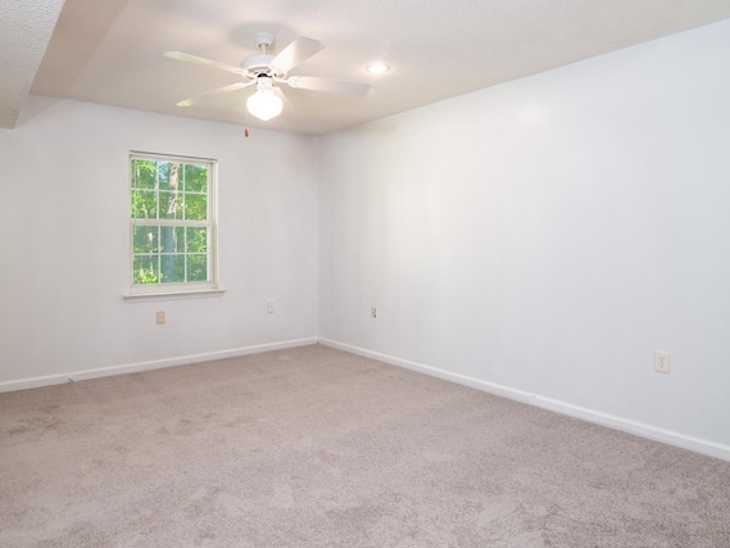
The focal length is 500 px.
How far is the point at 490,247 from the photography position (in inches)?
149

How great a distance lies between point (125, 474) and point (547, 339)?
2.69m

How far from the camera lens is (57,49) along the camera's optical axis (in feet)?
9.50

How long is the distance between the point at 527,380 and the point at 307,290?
2.69m

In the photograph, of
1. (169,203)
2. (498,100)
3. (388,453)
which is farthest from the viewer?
(169,203)

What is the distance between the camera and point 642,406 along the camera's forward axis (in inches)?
118

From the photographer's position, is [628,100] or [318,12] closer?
[318,12]

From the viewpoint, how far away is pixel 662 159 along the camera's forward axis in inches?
113

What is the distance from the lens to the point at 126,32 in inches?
107

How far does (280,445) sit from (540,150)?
2550 millimetres

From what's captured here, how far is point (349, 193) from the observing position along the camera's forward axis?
16.8ft

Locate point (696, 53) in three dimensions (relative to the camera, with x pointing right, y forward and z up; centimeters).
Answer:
(178, 274, 119)

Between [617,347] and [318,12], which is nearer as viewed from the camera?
[318,12]

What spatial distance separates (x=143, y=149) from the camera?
436 cm

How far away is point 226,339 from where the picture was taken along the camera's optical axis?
4927 millimetres

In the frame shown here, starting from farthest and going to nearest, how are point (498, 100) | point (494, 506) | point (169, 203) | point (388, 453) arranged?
point (169, 203), point (498, 100), point (388, 453), point (494, 506)

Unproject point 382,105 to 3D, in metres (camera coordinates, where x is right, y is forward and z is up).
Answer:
(0.15, 4.24, 1.42)

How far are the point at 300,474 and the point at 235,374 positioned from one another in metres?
2.02

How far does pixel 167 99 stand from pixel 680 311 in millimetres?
3871

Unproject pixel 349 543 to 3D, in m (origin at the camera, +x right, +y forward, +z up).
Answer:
(-0.06, 1.90, -1.02)

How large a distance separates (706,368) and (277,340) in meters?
3.77

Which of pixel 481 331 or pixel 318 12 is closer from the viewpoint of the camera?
pixel 318 12

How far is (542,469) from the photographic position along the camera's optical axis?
254 centimetres
